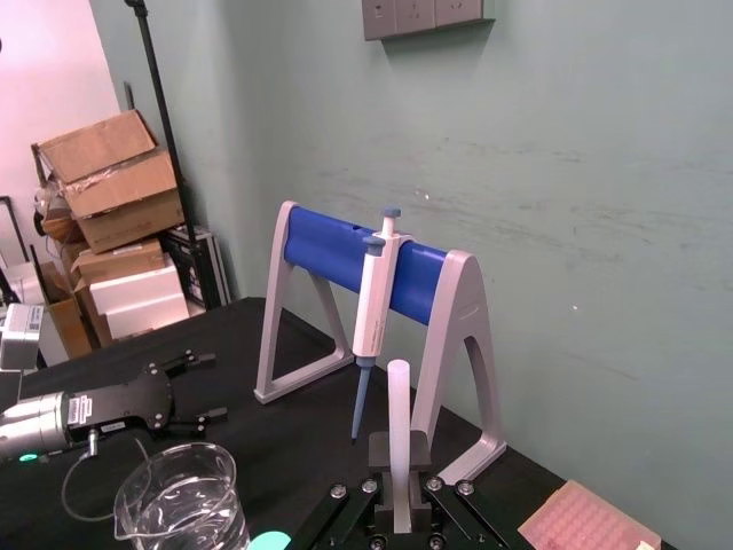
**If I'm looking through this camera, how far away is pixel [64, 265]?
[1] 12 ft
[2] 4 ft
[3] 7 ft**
3

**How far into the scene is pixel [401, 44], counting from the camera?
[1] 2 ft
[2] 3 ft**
2

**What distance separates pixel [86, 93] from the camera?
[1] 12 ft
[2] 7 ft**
2

